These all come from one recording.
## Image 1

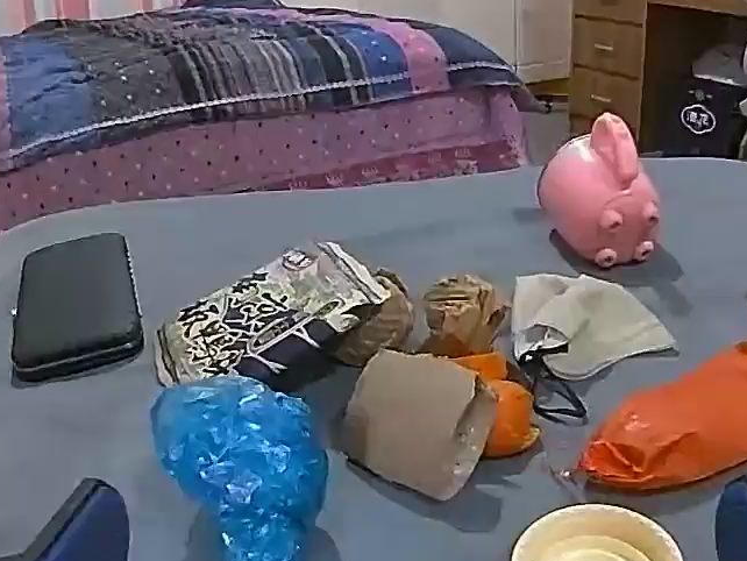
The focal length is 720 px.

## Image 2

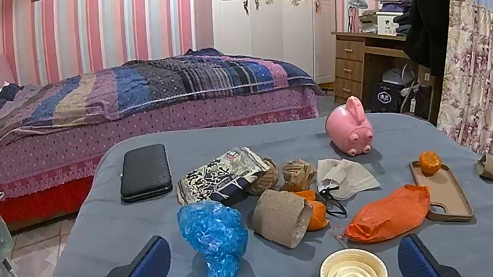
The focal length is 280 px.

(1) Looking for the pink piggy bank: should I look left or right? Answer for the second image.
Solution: right
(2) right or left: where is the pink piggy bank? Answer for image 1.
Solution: right
